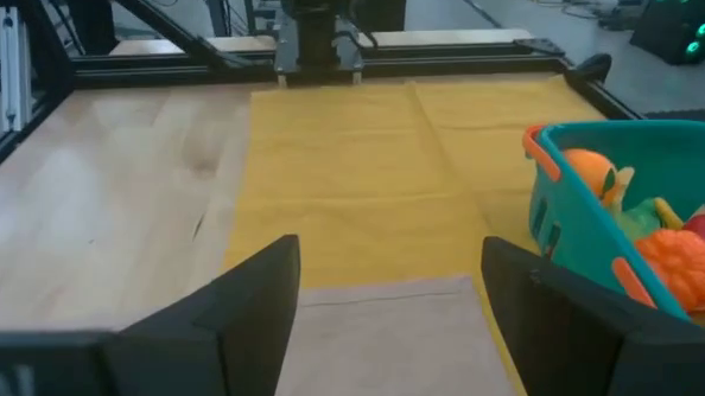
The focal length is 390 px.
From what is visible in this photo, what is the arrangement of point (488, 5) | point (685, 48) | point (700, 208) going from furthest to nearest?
point (488, 5) > point (685, 48) > point (700, 208)

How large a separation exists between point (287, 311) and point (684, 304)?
10.40 inches

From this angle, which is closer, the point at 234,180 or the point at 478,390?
the point at 478,390

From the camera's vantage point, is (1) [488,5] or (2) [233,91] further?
(1) [488,5]

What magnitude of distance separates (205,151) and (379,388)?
0.308 metres

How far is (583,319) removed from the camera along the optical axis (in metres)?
0.066

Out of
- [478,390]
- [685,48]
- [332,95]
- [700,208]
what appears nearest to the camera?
[478,390]

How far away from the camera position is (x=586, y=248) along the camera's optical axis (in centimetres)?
23.2

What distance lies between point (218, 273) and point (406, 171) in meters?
0.205

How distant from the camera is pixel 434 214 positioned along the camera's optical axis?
0.351m

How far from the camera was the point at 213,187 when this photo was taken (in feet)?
1.249

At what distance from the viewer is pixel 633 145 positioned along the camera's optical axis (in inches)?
12.30

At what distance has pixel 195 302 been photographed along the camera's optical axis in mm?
67

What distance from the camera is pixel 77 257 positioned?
0.316 meters

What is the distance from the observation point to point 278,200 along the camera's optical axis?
1.200 feet

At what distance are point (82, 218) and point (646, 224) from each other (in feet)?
1.572

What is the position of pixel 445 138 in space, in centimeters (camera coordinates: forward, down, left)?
(44.1, -6.9, -10.7)

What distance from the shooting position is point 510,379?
0.811 ft

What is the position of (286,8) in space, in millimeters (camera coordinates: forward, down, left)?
(521, -257, 89)

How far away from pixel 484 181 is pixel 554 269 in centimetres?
31.6

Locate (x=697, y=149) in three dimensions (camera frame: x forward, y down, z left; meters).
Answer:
(0.299, -0.038, -0.273)

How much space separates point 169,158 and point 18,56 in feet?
0.788

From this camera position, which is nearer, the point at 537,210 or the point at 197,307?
the point at 197,307
